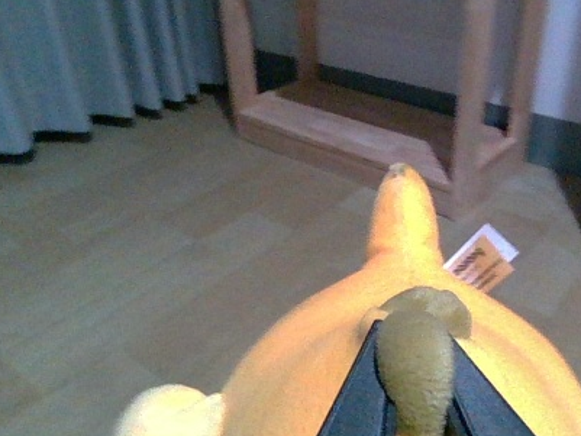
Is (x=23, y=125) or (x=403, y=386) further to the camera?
(x=23, y=125)

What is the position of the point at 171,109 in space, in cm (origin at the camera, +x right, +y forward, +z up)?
(-31.0, 156.6, 28.8)

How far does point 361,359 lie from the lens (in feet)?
0.276

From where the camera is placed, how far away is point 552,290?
35.93 inches

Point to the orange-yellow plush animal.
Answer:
(329,397)

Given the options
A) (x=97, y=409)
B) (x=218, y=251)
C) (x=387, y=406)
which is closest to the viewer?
(x=387, y=406)

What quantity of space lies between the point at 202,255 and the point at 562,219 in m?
0.693

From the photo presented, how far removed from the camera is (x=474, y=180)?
1.134 metres

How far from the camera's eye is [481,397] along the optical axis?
7.5 centimetres

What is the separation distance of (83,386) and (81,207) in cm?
46.1

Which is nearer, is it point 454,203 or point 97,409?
point 97,409

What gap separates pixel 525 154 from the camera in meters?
1.332

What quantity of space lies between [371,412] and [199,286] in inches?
36.73

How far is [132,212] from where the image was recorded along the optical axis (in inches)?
46.31

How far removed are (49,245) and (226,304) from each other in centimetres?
38.0

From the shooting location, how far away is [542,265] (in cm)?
96.7

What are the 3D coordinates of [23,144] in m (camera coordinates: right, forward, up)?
(-0.635, 1.455, 0.178)

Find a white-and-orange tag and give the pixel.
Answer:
(480,261)

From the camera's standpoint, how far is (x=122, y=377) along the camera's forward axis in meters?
0.841
